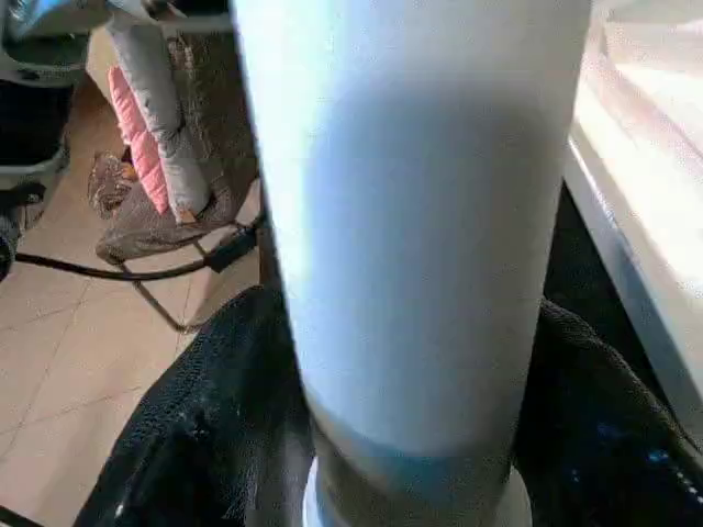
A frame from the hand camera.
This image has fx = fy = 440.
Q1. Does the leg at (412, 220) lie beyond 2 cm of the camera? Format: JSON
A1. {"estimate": true}

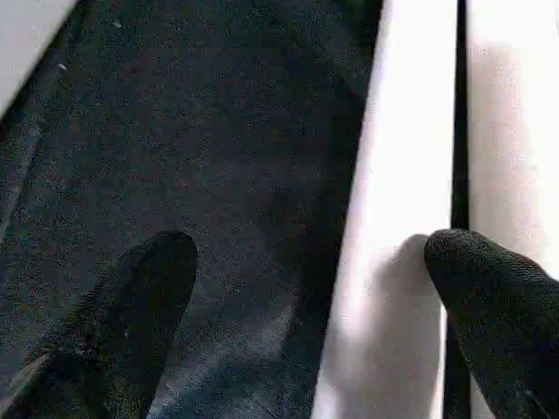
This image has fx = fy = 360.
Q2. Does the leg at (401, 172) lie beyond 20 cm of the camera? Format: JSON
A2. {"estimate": false}

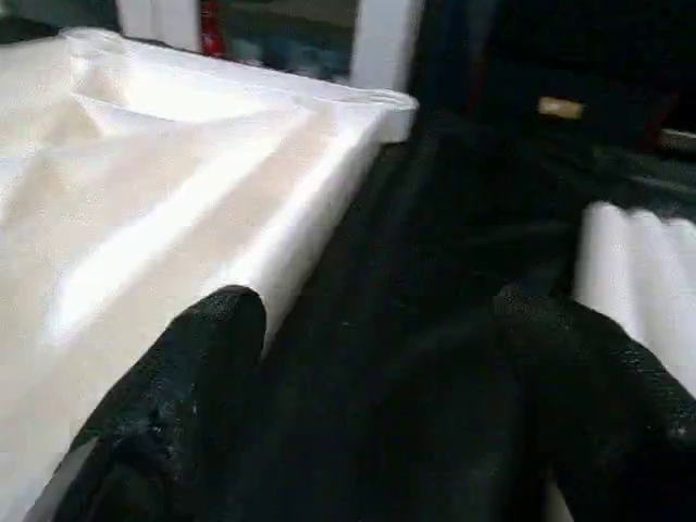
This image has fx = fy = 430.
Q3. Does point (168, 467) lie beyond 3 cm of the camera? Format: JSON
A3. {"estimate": true}

